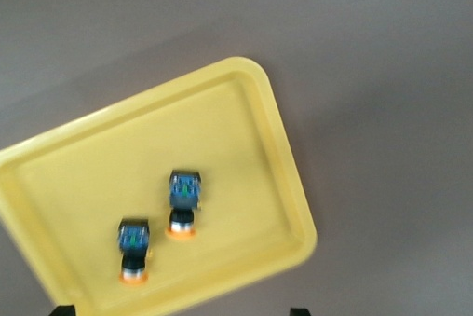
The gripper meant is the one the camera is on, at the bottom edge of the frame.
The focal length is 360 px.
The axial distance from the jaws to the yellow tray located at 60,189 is 10.7 in.
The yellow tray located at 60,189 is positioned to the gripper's left.
